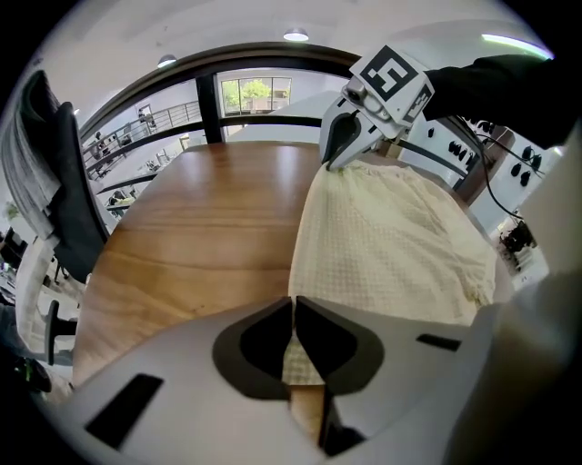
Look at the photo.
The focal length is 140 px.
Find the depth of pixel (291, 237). The depth is 15.2 cm.
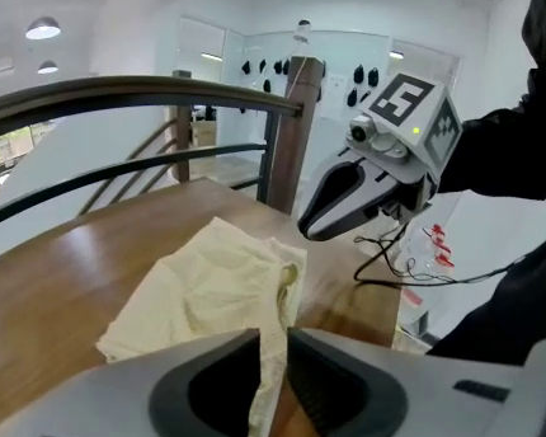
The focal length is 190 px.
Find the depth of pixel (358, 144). The depth is 19.8 cm.
